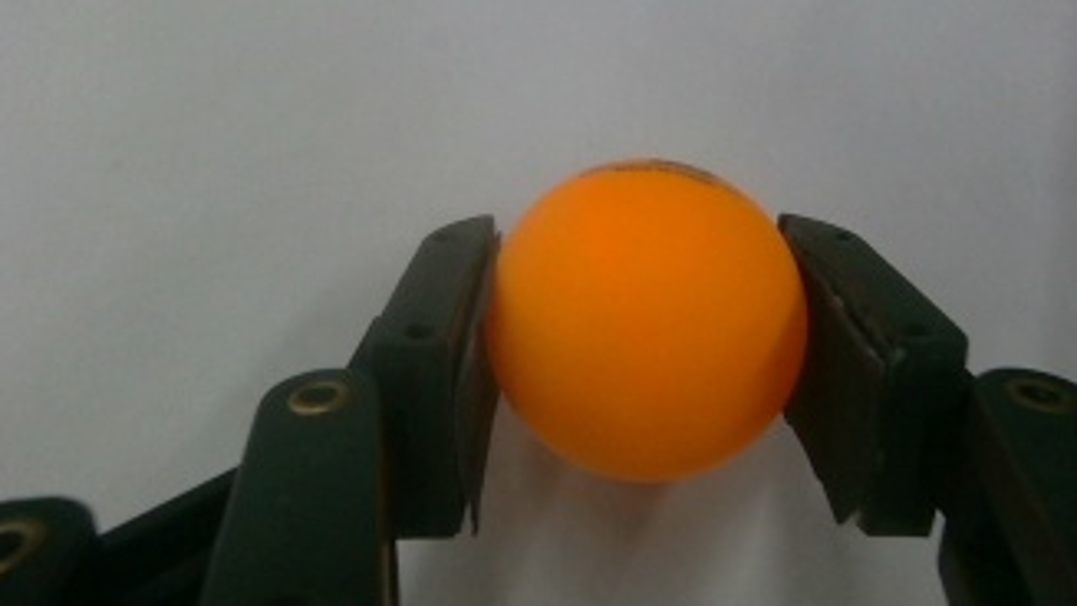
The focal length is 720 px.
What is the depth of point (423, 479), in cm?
6.8
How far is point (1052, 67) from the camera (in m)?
0.170
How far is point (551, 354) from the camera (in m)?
0.071
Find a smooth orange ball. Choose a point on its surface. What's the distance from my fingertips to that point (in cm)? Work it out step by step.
Where the fingertips would meet: at (627, 278), depth ≈ 11.4 cm
Smooth orange ball: at (647, 324), depth ≈ 6.8 cm
Ahead = object depth - fingertip depth = 6.8 - 11.4 = -4.6 cm
Right of the fingertips ≈ -0.2 cm
Down from the fingertips ≈ 0.1 cm
Straight-line distance = √(ahead² + right² + down²) = √((-4.6)² + (-0.2)² + 0.1²) = 4.6 cm
